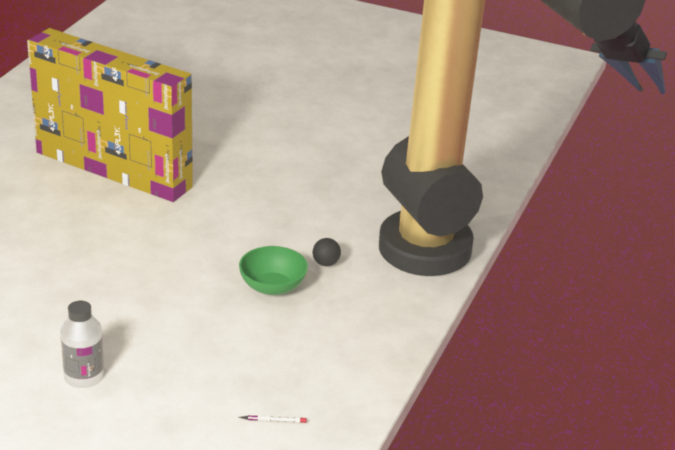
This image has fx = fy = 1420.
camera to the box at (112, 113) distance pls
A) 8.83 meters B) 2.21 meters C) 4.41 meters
B)

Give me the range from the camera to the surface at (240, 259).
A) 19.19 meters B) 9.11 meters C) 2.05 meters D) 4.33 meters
C)

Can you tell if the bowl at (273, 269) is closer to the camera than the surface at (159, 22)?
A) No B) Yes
B)

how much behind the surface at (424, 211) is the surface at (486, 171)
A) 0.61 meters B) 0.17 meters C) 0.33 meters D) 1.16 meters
C)

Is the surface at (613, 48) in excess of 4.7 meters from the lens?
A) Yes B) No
B)

